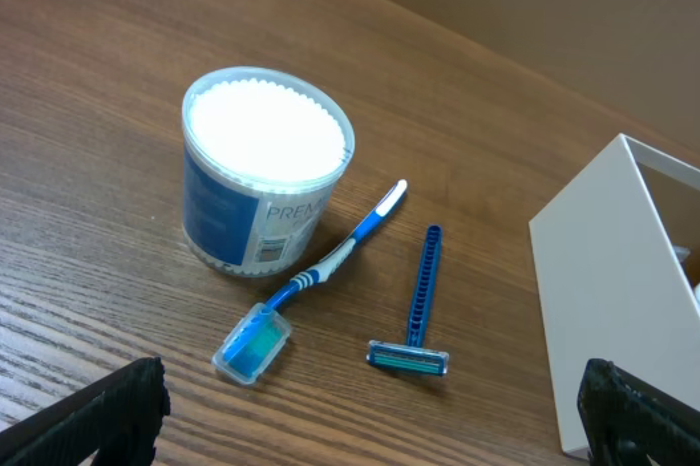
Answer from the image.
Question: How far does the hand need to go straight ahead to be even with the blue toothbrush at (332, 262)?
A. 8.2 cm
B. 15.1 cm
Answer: B.

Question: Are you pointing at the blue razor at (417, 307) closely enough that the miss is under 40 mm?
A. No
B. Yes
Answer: A.

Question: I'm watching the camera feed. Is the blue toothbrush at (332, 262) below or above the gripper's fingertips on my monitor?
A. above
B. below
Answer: A.

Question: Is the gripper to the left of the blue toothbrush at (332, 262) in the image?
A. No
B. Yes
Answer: A.

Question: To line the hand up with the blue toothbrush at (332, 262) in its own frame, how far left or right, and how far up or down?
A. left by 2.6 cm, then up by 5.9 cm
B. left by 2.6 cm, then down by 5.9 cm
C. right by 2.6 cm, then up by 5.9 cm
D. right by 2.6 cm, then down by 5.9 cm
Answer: B.

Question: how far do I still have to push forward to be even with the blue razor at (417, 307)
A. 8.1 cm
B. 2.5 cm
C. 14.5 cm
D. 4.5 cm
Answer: C.

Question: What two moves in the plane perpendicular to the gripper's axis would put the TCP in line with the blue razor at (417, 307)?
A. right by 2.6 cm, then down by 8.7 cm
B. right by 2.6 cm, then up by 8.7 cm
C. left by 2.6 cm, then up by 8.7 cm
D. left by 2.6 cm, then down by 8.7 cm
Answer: A.

